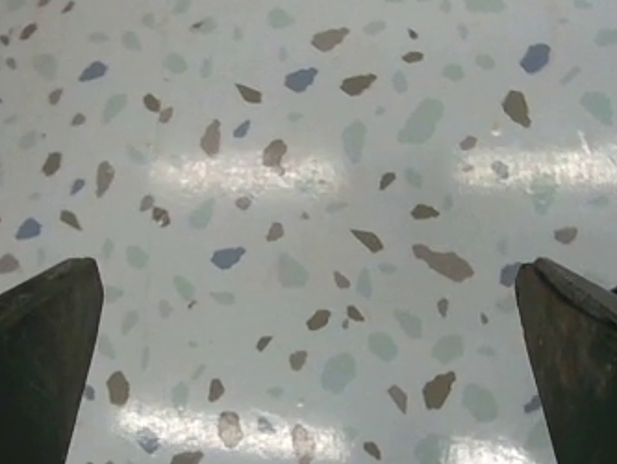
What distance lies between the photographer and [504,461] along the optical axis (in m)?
0.335

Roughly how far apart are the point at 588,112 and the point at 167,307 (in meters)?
0.239

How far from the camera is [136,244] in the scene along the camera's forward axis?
41.3 centimetres

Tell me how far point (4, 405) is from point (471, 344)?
26.8 cm

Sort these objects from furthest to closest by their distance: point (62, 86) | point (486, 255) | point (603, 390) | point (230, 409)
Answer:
point (62, 86), point (230, 409), point (486, 255), point (603, 390)

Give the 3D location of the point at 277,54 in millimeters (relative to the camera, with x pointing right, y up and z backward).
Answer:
(-17, 97, -395)

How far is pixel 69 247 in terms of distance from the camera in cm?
42.9

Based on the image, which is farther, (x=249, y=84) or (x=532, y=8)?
(x=249, y=84)

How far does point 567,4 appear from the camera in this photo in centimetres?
34.4

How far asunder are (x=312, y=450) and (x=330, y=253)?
0.320ft

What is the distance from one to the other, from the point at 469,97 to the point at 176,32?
175 mm

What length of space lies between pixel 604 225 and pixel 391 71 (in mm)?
128

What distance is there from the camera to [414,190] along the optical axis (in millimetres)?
362

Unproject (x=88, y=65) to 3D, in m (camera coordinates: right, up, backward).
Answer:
(-0.134, 0.101, -0.438)

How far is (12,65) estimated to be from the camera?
45.8cm

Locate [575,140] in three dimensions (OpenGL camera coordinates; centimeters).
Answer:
(12.5, 4.3, -33.7)

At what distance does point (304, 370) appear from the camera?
37.2 cm

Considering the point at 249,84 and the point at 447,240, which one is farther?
the point at 249,84

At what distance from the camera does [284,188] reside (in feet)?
1.265

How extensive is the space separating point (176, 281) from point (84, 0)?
0.613 feet

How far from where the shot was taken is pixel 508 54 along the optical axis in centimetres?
35.2

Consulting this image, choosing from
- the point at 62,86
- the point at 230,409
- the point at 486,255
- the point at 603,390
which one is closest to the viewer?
the point at 603,390

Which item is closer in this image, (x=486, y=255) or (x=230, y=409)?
(x=486, y=255)
